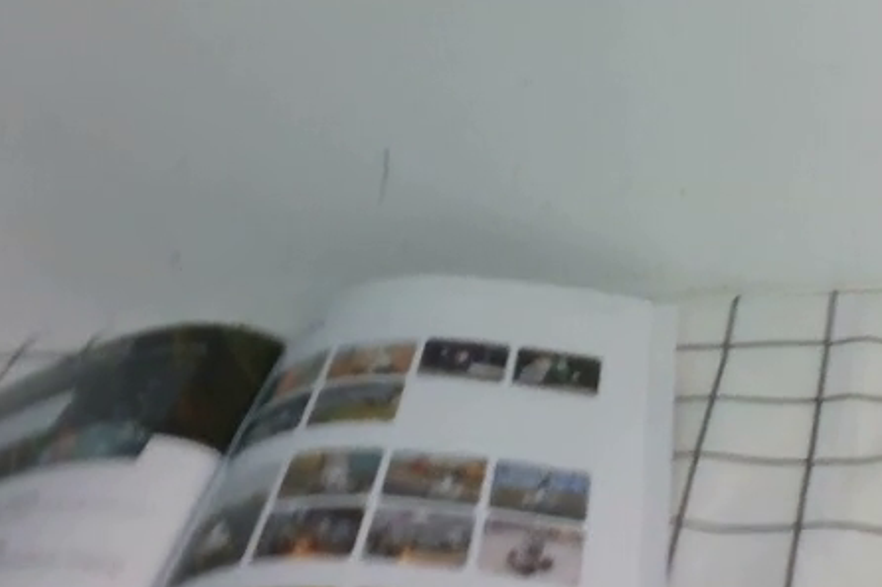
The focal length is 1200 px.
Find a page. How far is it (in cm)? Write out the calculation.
Position in the image: (428, 540)
Edge pixels: (210, 499), (667, 499)
Size in pixels = 667 - 210 = 457 px
True size ≈ 18.7 cm
Distance from the camera = focal length × true size / size in pixels = 1200 × 18.7 / 457 = 49.1 cm
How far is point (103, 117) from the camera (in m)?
0.621
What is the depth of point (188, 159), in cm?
62.7
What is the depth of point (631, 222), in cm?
59.3
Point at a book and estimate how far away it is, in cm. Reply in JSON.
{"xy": [392, 512], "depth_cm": 46.7}
